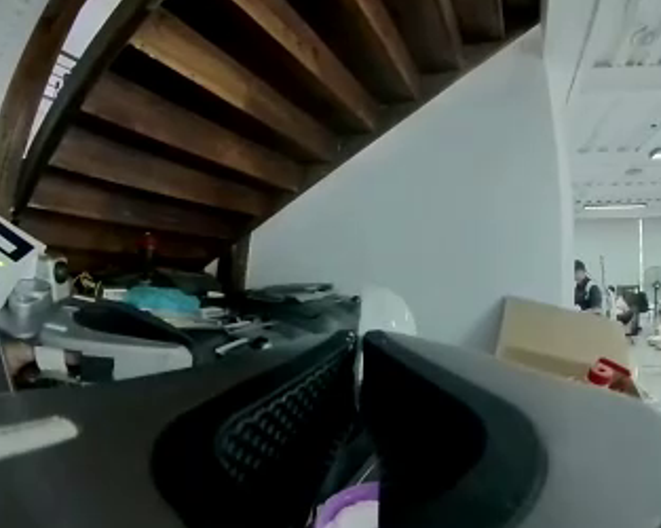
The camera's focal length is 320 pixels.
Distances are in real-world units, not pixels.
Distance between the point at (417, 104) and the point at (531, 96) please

0.60 meters.

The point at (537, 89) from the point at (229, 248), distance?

2.05 meters.

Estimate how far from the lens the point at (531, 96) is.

1.24 meters.

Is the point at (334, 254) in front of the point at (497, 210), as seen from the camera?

Nope.

